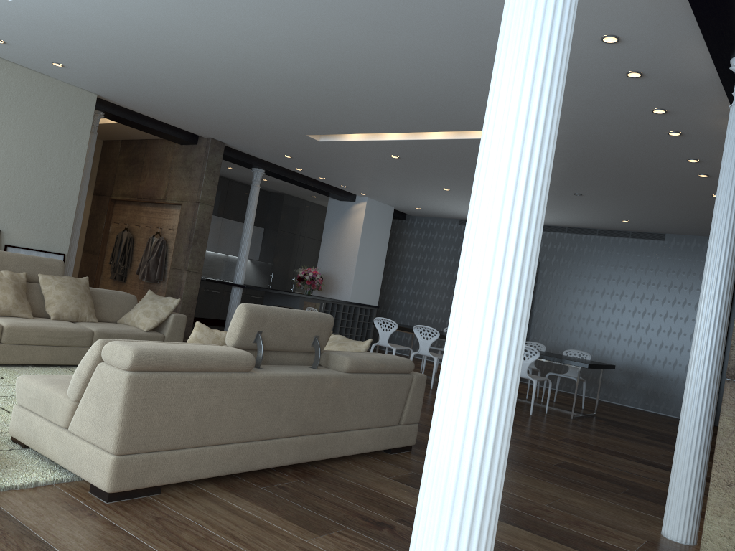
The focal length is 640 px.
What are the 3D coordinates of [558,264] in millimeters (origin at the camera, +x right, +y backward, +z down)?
(3540, -11824, -207)

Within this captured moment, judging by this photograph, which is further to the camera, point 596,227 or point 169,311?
point 596,227

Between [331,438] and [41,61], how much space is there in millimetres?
5452

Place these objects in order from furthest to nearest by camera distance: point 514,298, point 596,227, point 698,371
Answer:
point 596,227
point 698,371
point 514,298

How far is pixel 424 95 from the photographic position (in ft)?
19.1

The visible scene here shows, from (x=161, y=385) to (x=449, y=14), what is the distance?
2920 mm

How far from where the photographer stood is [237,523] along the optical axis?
285cm

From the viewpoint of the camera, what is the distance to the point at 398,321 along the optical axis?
1376 centimetres

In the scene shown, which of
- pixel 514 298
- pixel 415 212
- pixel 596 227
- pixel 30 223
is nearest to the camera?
pixel 514 298

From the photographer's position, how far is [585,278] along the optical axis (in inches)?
452

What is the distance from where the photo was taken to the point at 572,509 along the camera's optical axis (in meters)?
3.99

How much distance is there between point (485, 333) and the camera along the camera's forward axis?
136 cm

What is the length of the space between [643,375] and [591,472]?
623 centimetres

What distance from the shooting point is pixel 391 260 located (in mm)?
14072

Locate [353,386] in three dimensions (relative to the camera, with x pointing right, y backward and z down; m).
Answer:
(-0.09, -4.12, 0.72)

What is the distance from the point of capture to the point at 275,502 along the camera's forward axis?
3.20m

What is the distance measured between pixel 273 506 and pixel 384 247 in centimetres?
1004

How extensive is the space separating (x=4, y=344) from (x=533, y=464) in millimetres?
4408

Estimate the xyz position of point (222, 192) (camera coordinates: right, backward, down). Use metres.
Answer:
(-2.95, -12.92, -1.68)

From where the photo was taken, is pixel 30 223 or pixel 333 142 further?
pixel 333 142

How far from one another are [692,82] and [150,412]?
13.8 feet

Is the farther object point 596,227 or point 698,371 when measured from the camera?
point 596,227

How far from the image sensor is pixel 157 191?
9.90 metres
